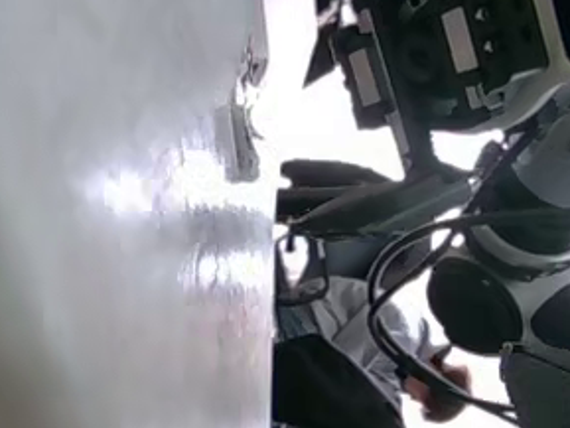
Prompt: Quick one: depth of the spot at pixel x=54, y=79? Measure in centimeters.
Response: 8.2 cm.

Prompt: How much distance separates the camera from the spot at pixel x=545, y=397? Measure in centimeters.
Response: The camera is 9.5 cm from the spot at pixel x=545, y=397.

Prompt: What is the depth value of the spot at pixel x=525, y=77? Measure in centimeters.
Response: 23.3 cm or so.

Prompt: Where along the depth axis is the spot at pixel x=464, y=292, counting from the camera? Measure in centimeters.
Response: Maybe 39.7 cm.

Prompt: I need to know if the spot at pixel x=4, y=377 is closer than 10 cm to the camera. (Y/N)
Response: Y

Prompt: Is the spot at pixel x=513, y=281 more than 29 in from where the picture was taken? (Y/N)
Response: N

